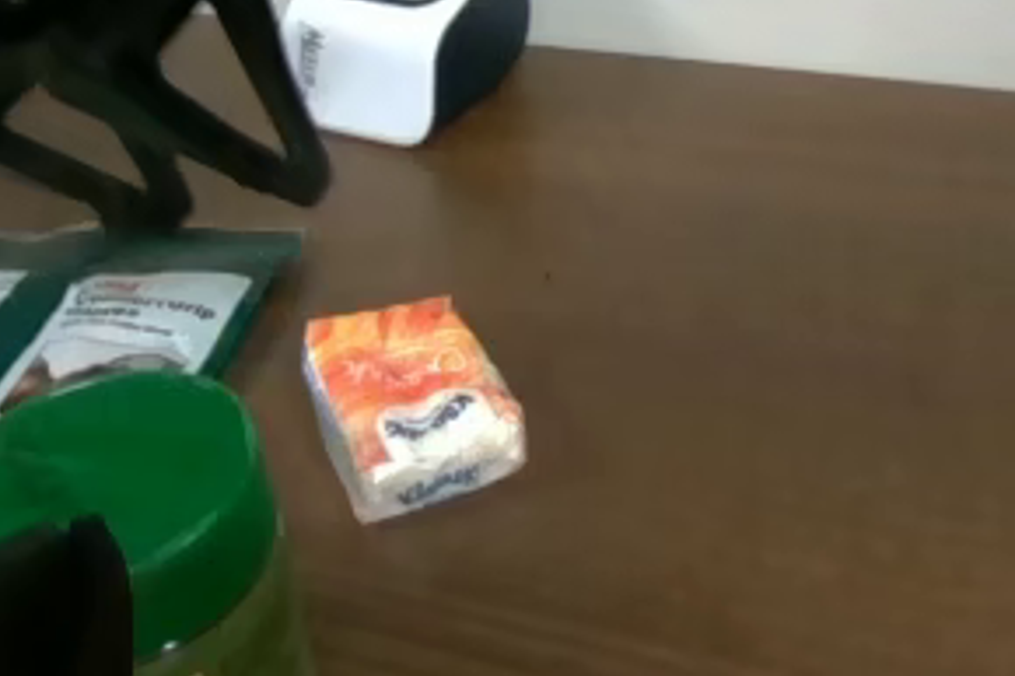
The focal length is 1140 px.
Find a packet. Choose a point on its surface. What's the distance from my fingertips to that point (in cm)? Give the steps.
Where the fingertips would meet: at (652, 599), depth ≈ 9.5 cm
Packet: at (421, 411), depth ≈ 33.8 cm
Forward = object depth - fingertip depth = 33.8 - 9.5 = 24.3 cm
Right of the fingertips ≈ -6.9 cm
Down from the fingertips ≈ 3.3 cm
Total distance = sqrt(forward^2 + right^2 + down^2) = sqrt(24.3^2 + (-6.9)^2 + 3.3^2) = 25.5 cm
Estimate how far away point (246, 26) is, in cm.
29.2
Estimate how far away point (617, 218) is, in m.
0.489
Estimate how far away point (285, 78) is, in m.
0.302
